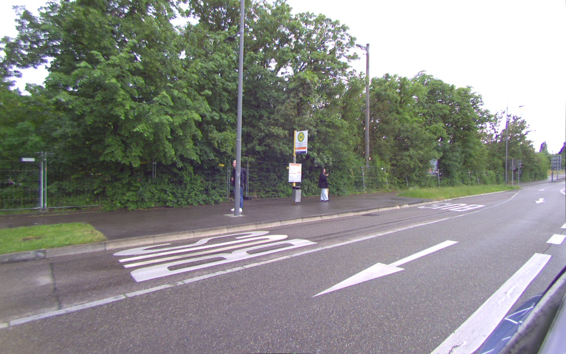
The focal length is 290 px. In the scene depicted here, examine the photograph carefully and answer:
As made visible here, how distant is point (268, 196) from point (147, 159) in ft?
21.8

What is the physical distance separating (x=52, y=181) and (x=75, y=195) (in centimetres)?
88

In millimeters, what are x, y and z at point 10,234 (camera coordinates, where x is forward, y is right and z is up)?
(6562, -6028, -1325)

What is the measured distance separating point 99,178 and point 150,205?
197 centimetres

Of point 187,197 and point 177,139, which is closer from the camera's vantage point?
point 177,139

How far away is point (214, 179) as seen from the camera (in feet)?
47.0

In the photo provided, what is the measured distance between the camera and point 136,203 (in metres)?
11.4

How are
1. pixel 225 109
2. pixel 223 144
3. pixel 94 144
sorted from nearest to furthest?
pixel 94 144, pixel 223 144, pixel 225 109

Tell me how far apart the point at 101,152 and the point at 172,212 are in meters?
3.03

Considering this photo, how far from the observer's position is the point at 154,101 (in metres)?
9.95

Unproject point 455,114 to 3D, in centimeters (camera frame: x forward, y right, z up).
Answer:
(3394, 2048, 665)

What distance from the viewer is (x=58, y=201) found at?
10.3 meters

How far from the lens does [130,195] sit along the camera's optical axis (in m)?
11.0

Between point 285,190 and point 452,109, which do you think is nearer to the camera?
point 285,190

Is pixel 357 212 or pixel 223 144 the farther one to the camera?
pixel 223 144

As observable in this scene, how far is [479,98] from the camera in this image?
35.2m

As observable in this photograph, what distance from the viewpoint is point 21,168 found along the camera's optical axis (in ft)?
32.4

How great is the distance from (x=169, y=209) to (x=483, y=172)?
46146 mm

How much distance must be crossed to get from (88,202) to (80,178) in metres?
0.88

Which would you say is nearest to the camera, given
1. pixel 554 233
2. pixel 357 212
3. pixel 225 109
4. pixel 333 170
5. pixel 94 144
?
pixel 554 233

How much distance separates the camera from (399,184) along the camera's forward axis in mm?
25931

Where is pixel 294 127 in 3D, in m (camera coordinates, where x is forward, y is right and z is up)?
(15.93, 0.81, 2.40)

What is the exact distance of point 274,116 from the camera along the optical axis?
15.0 m
